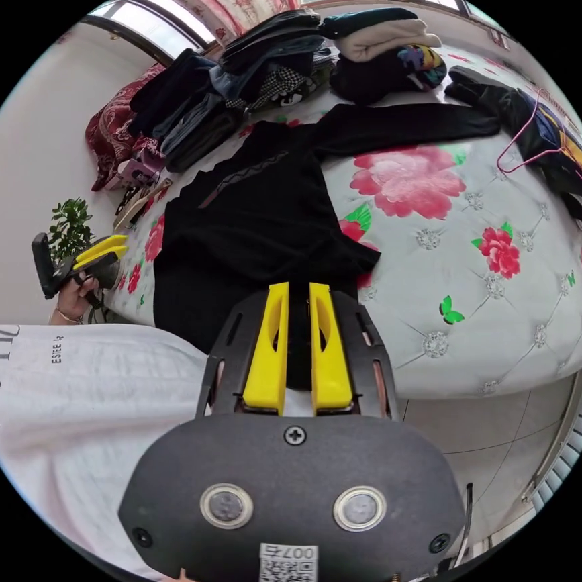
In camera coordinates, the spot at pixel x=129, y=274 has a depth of 0.609 meters.
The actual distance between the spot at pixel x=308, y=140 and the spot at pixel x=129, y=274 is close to 0.804 meters.
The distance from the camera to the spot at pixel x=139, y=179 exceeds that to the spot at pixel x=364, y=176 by 0.478 meters.
